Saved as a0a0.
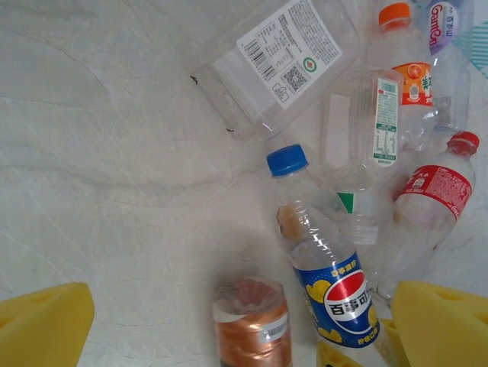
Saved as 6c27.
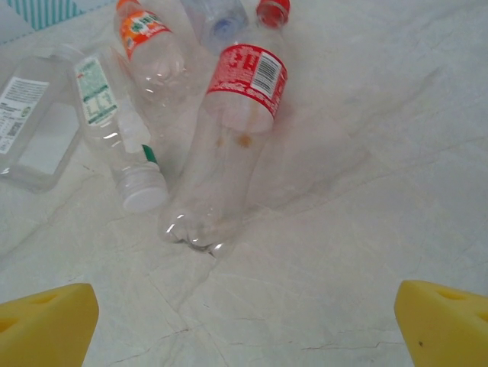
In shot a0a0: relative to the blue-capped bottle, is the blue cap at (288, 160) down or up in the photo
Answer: up
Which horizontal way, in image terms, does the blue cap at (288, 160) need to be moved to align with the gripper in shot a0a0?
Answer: left
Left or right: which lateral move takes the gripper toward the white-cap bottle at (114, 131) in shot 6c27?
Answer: left
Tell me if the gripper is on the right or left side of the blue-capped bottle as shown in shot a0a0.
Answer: left
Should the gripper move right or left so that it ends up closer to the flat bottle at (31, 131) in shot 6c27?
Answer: left
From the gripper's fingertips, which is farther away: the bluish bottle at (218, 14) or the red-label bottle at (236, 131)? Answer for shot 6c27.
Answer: bluish bottle
